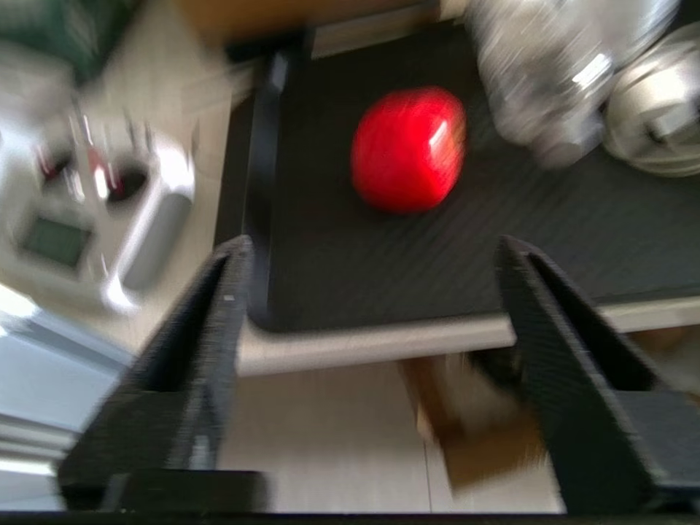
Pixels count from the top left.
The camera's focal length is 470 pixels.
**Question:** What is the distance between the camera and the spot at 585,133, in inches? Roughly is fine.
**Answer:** 14 in

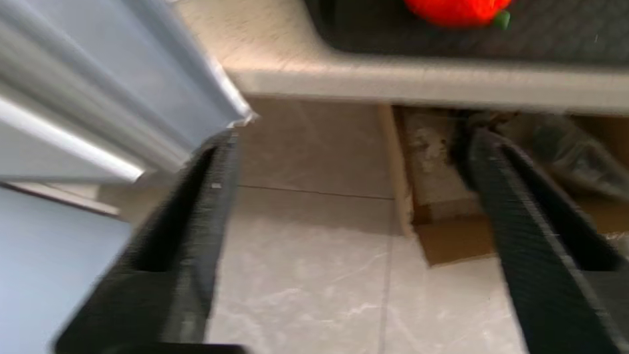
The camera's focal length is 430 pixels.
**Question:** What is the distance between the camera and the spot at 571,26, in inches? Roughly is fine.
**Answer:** 10 in

